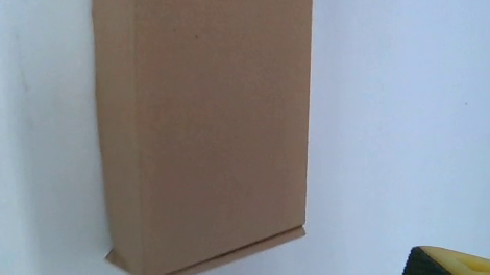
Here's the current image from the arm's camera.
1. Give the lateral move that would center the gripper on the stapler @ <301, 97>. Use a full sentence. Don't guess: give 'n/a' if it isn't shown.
n/a
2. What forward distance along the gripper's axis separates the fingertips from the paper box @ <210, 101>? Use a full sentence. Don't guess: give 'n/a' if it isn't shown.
The gripper's remaining advance to be level with the paper box @ <210, 101> is 3.8 inches.
